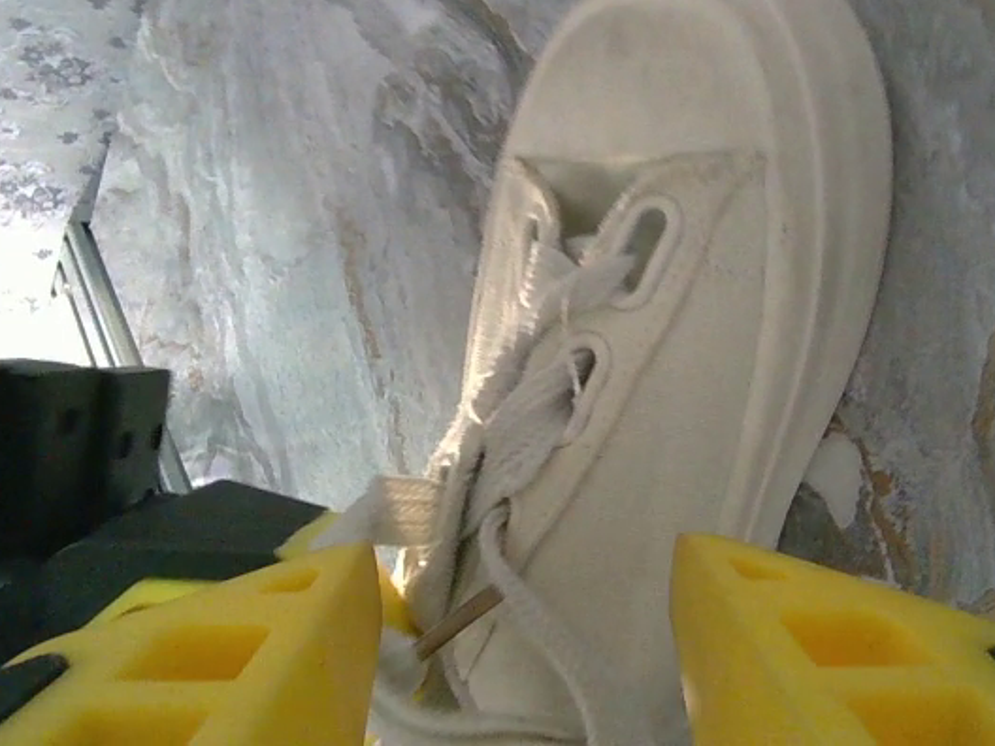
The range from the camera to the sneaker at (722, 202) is 14 cm.
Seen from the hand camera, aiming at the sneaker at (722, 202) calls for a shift up.
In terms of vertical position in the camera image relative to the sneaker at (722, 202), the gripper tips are further down.
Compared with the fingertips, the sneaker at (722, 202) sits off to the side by 4 cm right.
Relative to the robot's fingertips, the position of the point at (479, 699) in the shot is lower.
